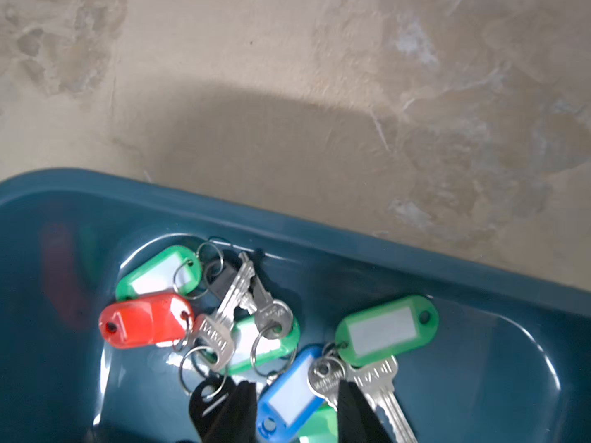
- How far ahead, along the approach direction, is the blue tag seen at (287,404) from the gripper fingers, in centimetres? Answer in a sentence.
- In the pointing direction, the distance still to close between the jaws and the blue tag seen at (287,404) is 2.5 cm.
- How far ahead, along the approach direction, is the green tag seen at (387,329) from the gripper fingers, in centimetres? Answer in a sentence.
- In the pointing direction, the distance still to close between the jaws and the green tag seen at (387,329) is 3.4 cm.
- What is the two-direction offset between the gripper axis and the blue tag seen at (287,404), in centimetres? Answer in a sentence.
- Aligning the claw with the blue tag seen at (287,404) in the gripper frame takes 0.5 cm left and 3.8 cm down.
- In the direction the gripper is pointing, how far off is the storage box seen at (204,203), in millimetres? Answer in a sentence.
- In the gripper's forward direction, the gap from the tips to the storage box seen at (204,203) measures 5 mm.
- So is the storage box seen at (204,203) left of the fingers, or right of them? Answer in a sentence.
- The lateral correction needed for the storage box seen at (204,203) is to the left.
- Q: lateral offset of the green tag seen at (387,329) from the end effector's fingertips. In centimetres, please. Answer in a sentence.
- Measured left/right from the fingertips, the green tag seen at (387,329) sits 4.0 cm right.
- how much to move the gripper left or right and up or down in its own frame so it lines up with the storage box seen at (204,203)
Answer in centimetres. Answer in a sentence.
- In the gripper's own frame, pointing the fingers straight at the storage box seen at (204,203) calls for a shift of 2.4 cm left and 6.4 cm up.
